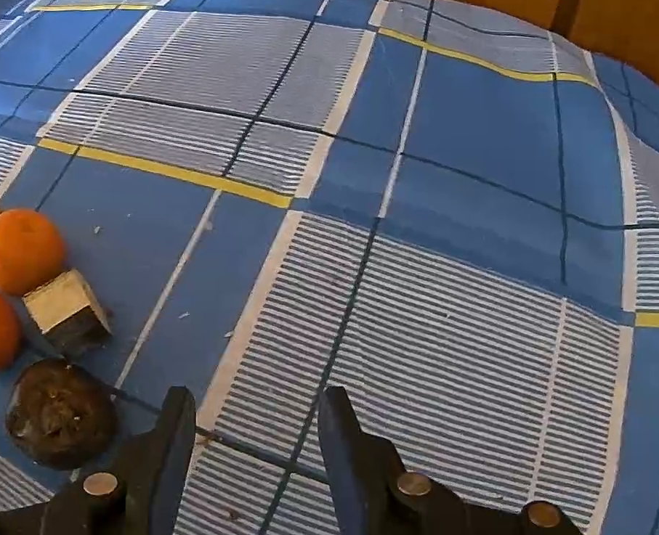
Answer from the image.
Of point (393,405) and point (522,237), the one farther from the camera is point (522,237).
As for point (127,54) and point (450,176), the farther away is point (127,54).
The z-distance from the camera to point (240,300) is 18 cm.
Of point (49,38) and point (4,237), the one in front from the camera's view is point (4,237).
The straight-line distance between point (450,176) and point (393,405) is 12 cm.
